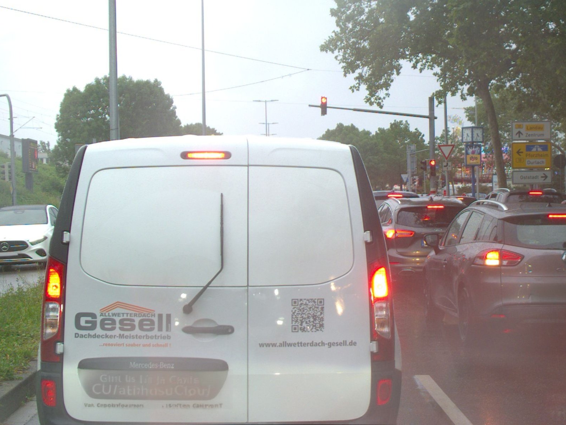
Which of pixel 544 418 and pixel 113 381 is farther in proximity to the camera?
pixel 544 418

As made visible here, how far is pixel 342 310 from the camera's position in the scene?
553 cm

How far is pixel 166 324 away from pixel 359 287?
90cm

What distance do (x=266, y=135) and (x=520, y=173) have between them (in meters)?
38.9

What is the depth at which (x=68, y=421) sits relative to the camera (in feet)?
17.9

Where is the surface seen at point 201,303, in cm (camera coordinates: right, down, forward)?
(-37, 41, 549)

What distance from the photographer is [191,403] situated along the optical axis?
5.42 m

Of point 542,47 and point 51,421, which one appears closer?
point 51,421

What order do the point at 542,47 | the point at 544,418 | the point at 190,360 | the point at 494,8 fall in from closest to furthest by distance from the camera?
the point at 190,360, the point at 544,418, the point at 494,8, the point at 542,47

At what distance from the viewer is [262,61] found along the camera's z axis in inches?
216

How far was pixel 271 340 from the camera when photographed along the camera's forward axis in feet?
18.1

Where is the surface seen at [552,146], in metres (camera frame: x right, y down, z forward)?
(9.67, -2.35, 43.43)

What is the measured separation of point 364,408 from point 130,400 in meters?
1.06

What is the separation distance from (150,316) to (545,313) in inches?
263

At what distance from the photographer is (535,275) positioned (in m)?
11.4

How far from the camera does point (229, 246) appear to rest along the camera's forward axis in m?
5.49

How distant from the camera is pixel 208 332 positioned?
548cm

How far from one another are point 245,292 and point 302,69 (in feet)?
3.40

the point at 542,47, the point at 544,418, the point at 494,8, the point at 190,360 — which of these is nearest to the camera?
the point at 190,360

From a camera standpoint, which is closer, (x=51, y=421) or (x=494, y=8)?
(x=51, y=421)

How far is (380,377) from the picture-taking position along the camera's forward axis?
5520 millimetres

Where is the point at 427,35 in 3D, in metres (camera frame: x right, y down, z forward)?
(5.54, -6.71, 46.24)

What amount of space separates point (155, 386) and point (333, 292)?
91 cm
